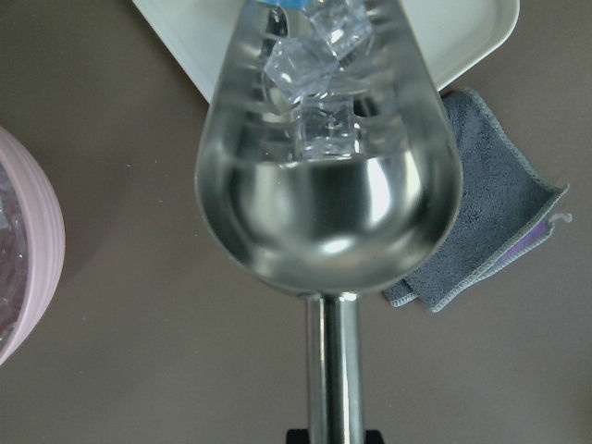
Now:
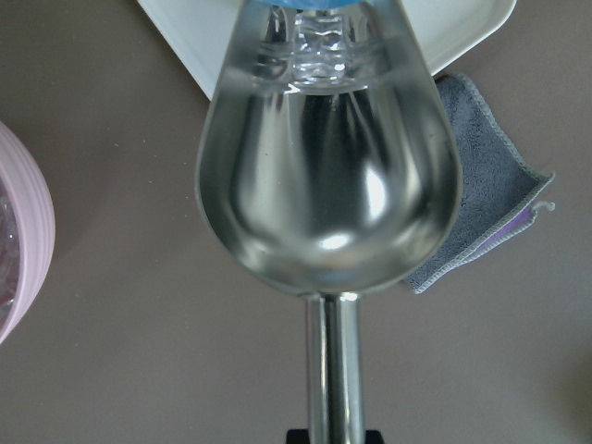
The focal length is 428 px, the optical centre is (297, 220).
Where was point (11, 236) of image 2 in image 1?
[21, 256]
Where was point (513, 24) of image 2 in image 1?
[517, 40]
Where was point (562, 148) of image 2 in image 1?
[575, 159]
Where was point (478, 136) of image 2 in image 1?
[488, 149]
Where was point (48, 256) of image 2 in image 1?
[56, 273]
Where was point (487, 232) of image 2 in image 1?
[503, 246]
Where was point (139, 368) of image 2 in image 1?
[146, 397]
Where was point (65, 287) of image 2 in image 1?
[72, 310]
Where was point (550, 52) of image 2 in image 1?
[555, 65]
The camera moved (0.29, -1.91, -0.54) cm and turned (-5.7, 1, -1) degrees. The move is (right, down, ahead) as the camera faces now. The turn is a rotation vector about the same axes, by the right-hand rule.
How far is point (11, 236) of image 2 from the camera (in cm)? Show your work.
Match in image 1: (21, 256)
Lens distortion: small
Corrected for the turn = (21, 256) rotated by (5.7, -1, 1) degrees = (11, 209)
Parallax in y = 209 − 236 = -27 px
Pixels from centre = 209 − 220 = -11 px
Depth = (focal length × move down − pixels from centre × move ahead) / parallax = (428 × (-1.91) − (-11) × (-0.54)) / (-27) = (-817.48 − 5.94) / (-27) = -823.42 / (-27) = 30.5 cm
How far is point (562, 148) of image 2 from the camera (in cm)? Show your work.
Match in image 1: (575, 159)
Lens distortion: small
Corrected for the turn = (575, 159) rotated by (5.7, -1, 1) degrees = (571, 121)
Parallax in y = 121 − 148 = -27 px
Pixels from centre = 121 − 220 = -99 px
Depth = (focal length × move down − pixels from centre × move ahead) / parallax = (428 × (-1.91) − (-99) × (-0.54)) / (-27) = (-817.48 − 53.46) / (-27) = -870.94 / (-27) = 32.3 cm
